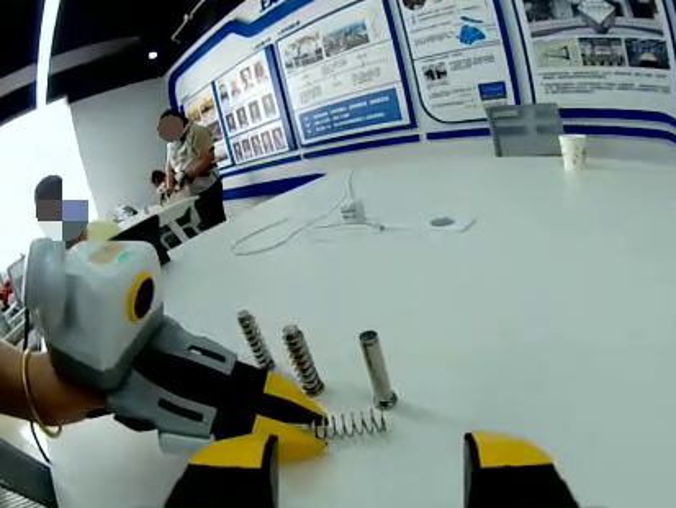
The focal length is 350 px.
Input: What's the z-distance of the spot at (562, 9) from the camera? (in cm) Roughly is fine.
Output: 126
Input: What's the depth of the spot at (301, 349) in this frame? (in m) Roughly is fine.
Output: 0.24
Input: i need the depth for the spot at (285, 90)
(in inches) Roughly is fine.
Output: 112
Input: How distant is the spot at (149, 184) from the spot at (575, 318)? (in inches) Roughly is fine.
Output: 196
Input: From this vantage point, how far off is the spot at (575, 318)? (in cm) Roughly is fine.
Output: 23
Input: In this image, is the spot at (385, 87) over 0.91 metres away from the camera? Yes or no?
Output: Yes
